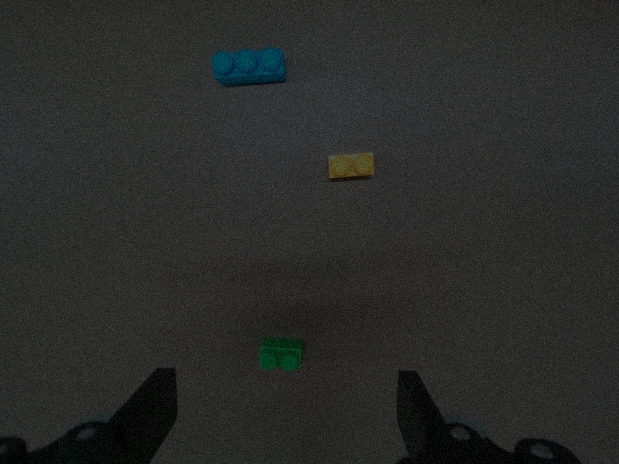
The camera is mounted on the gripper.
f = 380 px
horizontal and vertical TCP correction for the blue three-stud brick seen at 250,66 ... left 72 mm, then up 256 mm
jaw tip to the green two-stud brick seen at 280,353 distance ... 424 mm
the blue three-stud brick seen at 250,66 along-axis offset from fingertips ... 349 mm
